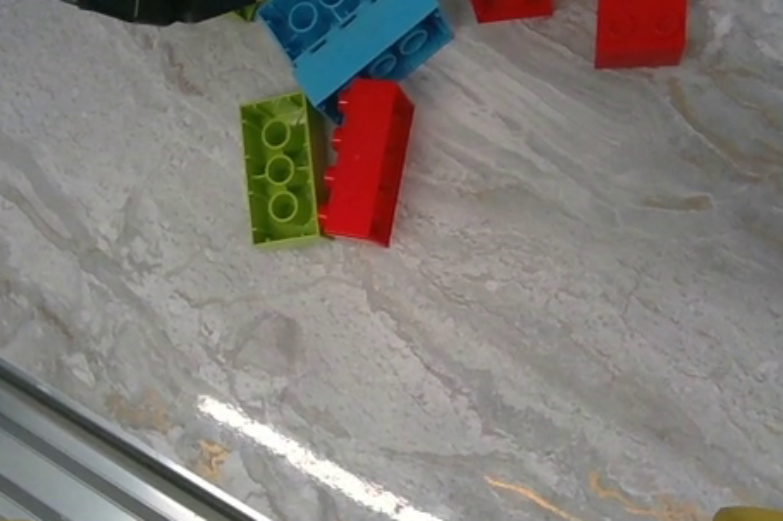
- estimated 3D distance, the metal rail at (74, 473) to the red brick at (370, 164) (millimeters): 218
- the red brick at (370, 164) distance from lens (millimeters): 266
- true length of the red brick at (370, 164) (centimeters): 6.4
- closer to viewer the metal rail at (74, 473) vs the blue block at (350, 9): blue block
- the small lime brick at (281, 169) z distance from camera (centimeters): 29.4
